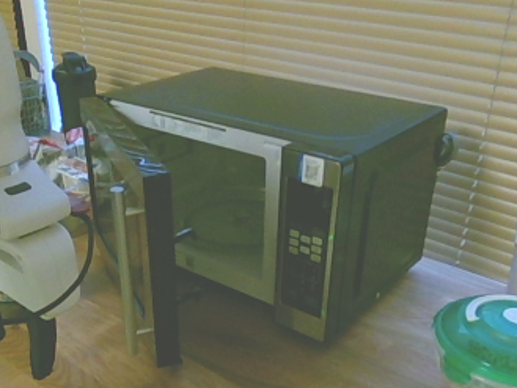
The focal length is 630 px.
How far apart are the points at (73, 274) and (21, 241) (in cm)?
5.2
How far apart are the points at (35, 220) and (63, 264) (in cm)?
4.5
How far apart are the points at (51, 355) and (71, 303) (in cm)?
9.4
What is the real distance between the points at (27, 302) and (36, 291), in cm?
3.3
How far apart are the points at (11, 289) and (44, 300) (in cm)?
5.3
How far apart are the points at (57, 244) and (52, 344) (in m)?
0.13
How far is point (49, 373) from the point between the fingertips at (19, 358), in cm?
4.8
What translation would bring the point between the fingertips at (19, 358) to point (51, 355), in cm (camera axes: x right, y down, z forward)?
4.3, -0.8, -3.9
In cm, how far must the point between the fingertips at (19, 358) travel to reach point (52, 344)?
6.8
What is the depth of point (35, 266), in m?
0.50
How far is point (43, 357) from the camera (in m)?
0.60
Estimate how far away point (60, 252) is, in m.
0.52
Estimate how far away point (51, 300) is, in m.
0.52
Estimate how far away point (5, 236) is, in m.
0.49
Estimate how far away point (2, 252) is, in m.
0.54
